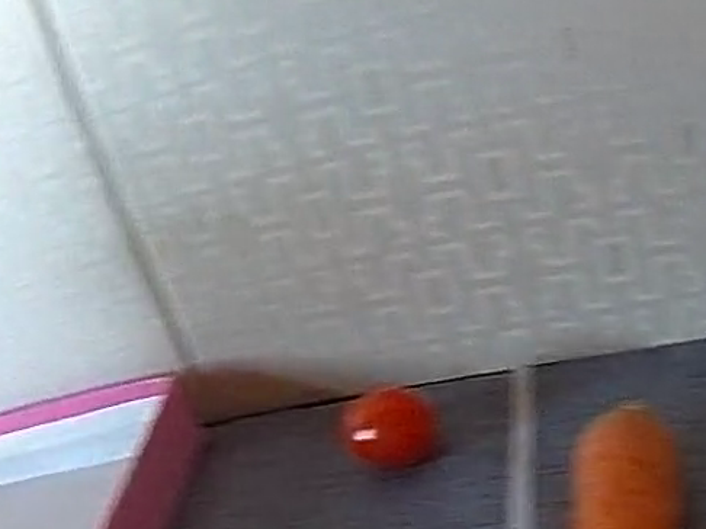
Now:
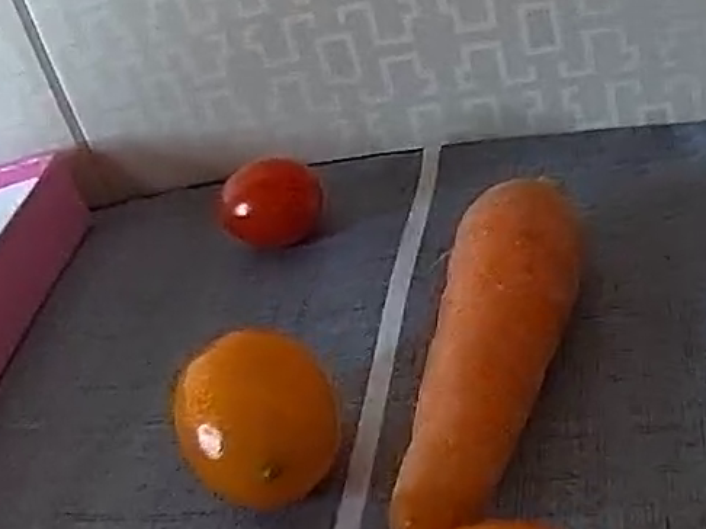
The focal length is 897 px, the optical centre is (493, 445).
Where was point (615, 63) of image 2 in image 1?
[679, 286]
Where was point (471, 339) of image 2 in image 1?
out of view
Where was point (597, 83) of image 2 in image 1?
[664, 305]
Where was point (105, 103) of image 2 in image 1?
[217, 330]
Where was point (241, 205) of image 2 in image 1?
[365, 431]
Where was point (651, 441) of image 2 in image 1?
out of view
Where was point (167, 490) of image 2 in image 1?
out of view
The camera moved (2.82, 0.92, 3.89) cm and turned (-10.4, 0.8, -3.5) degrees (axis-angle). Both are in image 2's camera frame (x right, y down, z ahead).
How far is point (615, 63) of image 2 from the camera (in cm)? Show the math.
In image 1: (679, 286)
Lens distortion: too large to triangulate
Depth by eye ≈ 24.6 cm
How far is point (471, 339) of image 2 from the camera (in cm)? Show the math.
In image 1: out of view, so can't triangulate
Depth by eye ≈ 17.2 cm
